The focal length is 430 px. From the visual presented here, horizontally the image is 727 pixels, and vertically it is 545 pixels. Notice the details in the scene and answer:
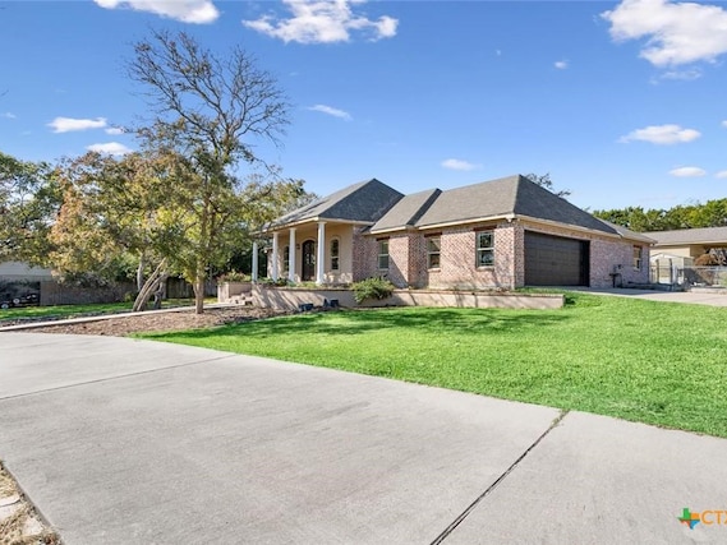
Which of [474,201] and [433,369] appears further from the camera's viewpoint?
[474,201]

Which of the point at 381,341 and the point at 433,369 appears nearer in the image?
the point at 433,369

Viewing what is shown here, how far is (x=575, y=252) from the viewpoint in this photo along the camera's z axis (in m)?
18.8

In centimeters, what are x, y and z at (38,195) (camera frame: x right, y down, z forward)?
(-1920, -453, 2613)

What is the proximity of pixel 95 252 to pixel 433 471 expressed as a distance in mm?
16169

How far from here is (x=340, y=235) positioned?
21.9m

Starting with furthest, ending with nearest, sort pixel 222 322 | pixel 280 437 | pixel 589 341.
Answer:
1. pixel 222 322
2. pixel 589 341
3. pixel 280 437

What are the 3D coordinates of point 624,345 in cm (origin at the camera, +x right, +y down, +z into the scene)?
(462, 129, 745)

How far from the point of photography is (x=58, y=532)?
8.13 ft

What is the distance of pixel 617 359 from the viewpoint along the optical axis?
645 cm

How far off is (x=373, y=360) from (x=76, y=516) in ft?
15.6

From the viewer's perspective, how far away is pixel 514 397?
4.76m

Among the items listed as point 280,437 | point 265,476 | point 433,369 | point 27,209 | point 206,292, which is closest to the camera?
point 265,476

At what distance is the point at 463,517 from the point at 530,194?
55.7 feet

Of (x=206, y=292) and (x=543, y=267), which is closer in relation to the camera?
(x=543, y=267)

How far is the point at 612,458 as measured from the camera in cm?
317

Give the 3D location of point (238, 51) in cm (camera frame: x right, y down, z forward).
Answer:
(-501, -886, 1742)

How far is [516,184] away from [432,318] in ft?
27.0

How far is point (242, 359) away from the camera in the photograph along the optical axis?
7510 mm

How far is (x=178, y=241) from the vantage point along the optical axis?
51.1 ft

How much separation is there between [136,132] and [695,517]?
58.9ft

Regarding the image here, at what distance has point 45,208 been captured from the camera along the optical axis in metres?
26.4

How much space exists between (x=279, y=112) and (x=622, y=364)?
54.4 feet
